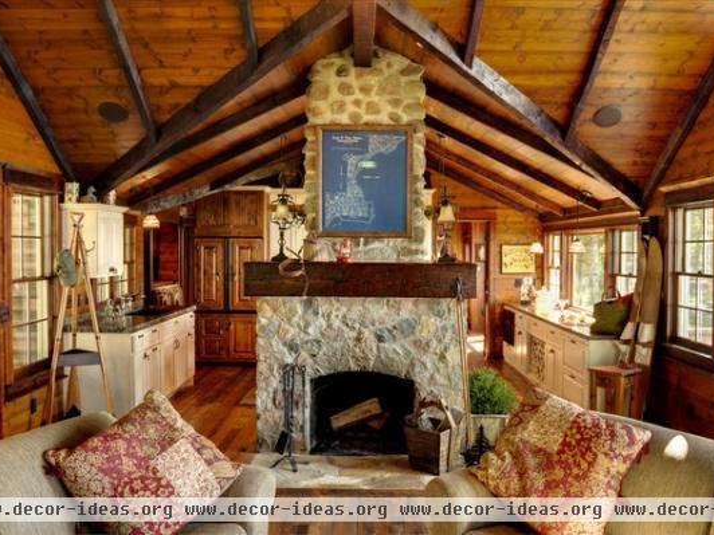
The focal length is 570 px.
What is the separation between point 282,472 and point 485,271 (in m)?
6.00

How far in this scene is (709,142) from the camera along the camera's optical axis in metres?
4.34

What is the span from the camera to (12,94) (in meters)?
4.52

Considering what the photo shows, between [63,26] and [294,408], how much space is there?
346 cm

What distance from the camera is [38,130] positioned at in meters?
4.92

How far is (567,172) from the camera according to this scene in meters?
6.52

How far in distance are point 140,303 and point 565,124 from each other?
5.12m

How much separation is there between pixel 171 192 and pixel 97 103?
104 inches

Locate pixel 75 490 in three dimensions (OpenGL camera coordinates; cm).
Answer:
(-111, -88, -224)

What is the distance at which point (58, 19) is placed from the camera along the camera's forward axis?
13.5ft

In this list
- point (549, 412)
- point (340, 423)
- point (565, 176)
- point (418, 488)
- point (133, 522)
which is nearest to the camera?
point (133, 522)

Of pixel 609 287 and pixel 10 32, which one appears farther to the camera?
pixel 609 287

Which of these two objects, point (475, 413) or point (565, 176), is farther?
point (565, 176)

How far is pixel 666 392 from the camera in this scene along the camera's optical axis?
5.05 m

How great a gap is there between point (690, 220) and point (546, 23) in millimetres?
2192

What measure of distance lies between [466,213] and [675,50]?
5.05m

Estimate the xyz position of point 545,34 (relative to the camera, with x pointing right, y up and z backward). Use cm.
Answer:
(137, 170, -413)

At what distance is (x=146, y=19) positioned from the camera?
4.16 m

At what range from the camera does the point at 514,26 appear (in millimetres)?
4108

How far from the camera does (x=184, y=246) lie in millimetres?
9216

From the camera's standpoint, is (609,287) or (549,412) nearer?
(549,412)

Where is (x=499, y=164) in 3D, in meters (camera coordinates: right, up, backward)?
(1.83, 1.33, -7.28)

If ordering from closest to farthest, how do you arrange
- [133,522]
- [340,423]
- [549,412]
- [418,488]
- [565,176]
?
1. [133,522]
2. [549,412]
3. [418,488]
4. [340,423]
5. [565,176]
